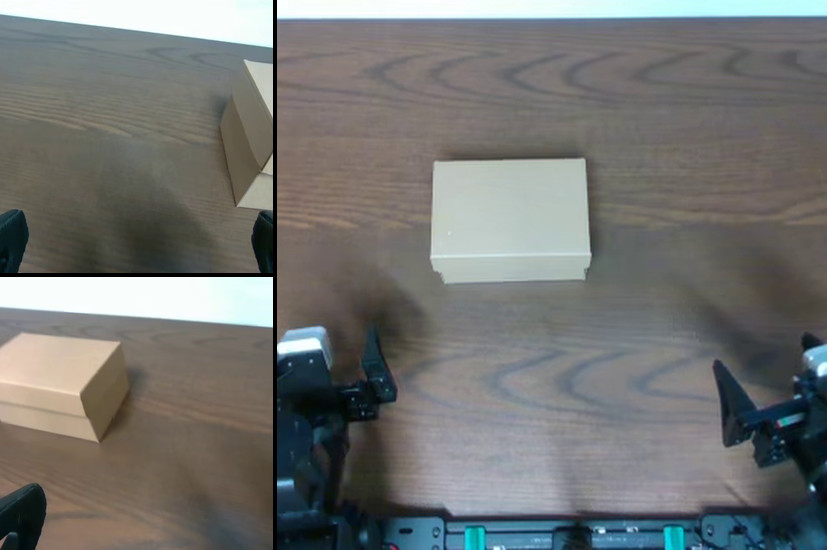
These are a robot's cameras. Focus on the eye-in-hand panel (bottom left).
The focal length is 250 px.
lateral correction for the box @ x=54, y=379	left
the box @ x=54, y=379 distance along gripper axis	24 cm
